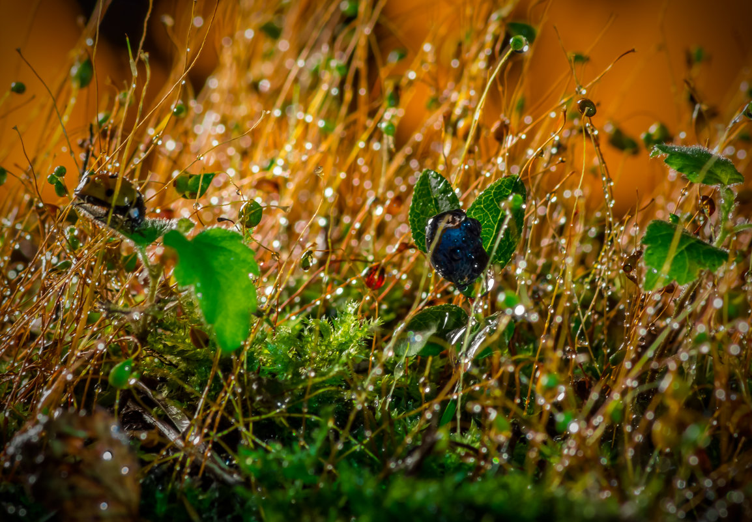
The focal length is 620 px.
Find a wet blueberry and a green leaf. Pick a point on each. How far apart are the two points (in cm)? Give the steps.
Wet blueberry: at (455, 247), depth ≈ 6.9 cm
Green leaf: at (219, 279), depth ≈ 6.2 cm
Gap across the image ≈ 2.5 cm
Depth gap = 6.9 - 6.2 = 0.7 cm
Straight-line distance = sqrt(gap across the image^2 + depth gap^2) = sqrt(2.5^2 + 0.7^2) = 2.6 cm
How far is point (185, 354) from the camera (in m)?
0.075
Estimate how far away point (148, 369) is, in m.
0.073
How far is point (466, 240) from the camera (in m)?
0.069
